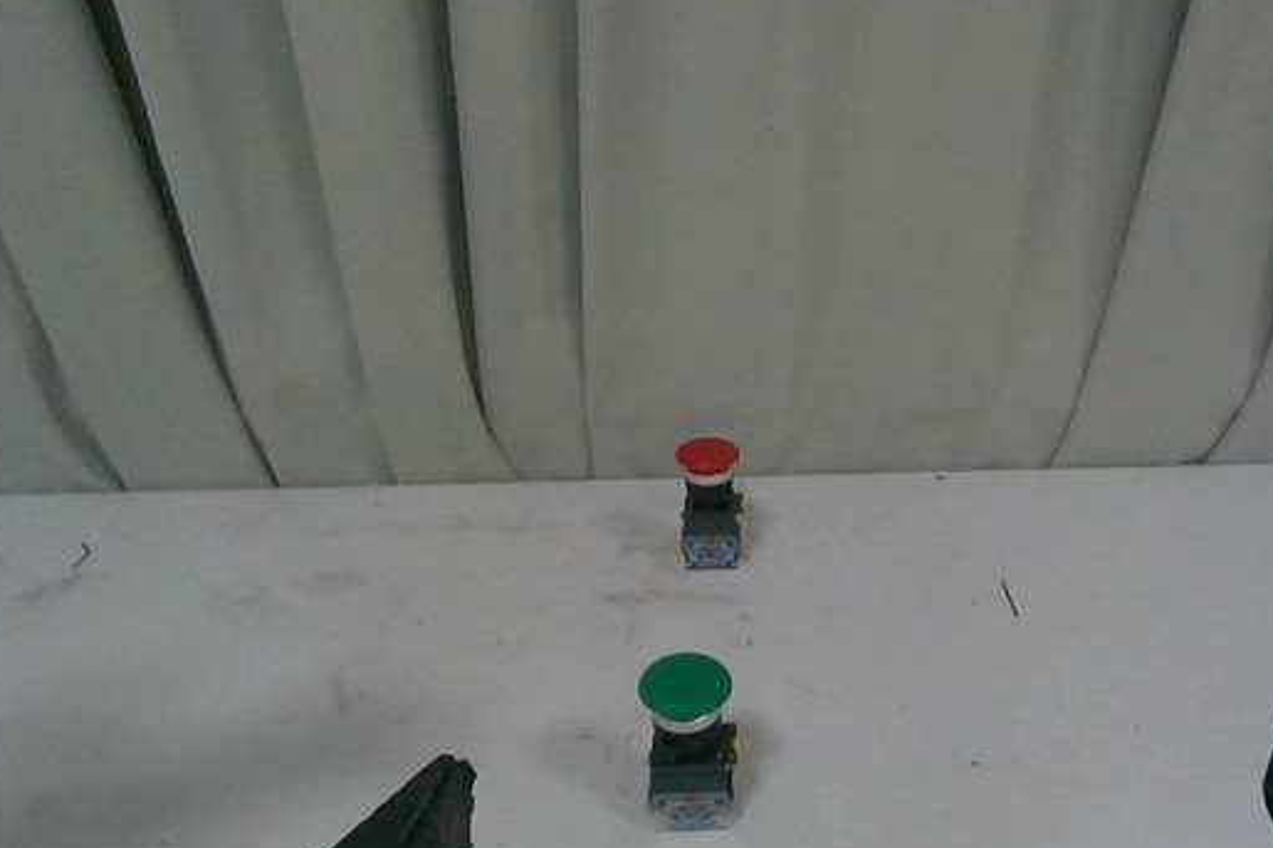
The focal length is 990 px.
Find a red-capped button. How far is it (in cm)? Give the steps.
Position in the image: (708, 458)
Opposite edges: (676, 457), (737, 457)
Size in the image = 737 - 676 = 61 px
Physical size ~ 3.6 cm
Depth = focal length * physical size / size in the image = 990 * 3.6 / 61 = 58.4 cm
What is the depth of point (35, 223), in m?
0.58
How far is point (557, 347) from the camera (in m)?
0.64
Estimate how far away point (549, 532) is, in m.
0.65
